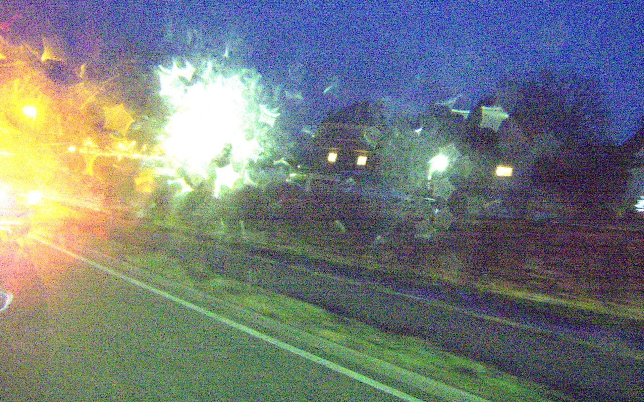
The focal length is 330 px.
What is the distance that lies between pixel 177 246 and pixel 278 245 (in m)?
4.74

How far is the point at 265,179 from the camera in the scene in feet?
53.1

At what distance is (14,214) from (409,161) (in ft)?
222

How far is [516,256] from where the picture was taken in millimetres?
10853

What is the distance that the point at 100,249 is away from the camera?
6892 millimetres

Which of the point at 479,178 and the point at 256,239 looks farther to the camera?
the point at 479,178

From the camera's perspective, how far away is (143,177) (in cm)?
1210

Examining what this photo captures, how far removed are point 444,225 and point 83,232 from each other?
10978mm

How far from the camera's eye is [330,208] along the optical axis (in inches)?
498

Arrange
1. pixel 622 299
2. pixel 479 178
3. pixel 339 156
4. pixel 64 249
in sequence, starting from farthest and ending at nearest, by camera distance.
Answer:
pixel 339 156
pixel 479 178
pixel 622 299
pixel 64 249

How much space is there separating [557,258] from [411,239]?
4557 millimetres

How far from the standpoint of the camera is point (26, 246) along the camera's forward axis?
6.52m

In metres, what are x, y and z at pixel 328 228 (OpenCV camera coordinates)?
(0.19, 0.68, 12.59)

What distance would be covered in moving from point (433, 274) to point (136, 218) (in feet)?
41.9

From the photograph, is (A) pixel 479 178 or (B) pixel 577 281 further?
(A) pixel 479 178

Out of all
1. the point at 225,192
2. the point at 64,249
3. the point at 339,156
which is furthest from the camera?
the point at 339,156

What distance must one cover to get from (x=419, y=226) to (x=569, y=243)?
4597 mm

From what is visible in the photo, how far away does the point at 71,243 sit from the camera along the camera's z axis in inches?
289

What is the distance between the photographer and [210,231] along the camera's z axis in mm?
13833

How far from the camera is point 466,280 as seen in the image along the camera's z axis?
11057 millimetres

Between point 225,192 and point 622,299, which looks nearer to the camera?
point 622,299

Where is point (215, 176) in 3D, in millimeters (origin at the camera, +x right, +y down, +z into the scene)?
(-5428, -1649, 16596)

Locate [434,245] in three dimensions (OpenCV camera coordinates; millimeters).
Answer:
(3880, 1200, 11527)
